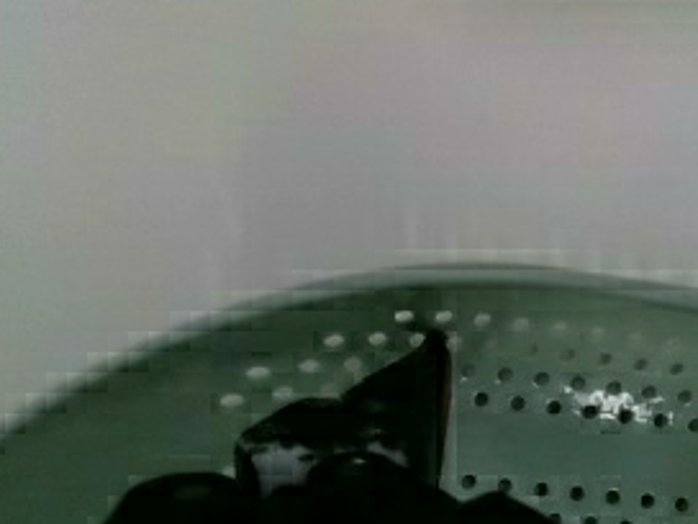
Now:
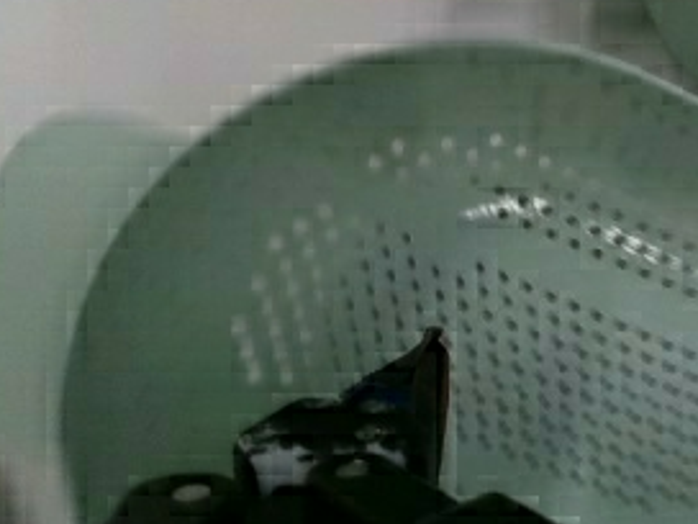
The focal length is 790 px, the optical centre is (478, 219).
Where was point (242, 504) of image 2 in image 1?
on the gripper
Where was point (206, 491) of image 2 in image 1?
on the gripper
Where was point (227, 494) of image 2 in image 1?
on the gripper
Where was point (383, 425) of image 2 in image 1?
on the gripper
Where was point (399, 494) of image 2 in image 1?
on the gripper
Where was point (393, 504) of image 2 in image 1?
on the gripper
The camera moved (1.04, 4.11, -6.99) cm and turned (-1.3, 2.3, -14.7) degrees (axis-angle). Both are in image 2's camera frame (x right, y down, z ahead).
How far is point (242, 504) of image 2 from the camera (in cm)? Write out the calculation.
Match in image 1: it moves with the camera, so can't triangulate
Depth ≈ 9.5 cm
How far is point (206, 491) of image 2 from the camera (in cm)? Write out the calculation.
Match in image 1: it moves with the camera, so can't triangulate
Depth ≈ 9.5 cm
